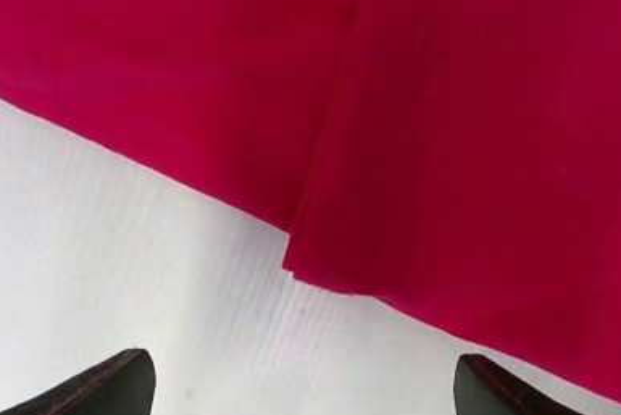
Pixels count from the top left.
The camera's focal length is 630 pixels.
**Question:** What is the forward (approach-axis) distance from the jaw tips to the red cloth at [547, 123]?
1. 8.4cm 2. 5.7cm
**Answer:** 1.

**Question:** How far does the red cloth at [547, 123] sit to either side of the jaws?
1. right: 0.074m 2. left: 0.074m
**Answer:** 1.

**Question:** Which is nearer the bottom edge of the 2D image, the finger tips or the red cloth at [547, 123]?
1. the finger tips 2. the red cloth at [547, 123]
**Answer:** 1.

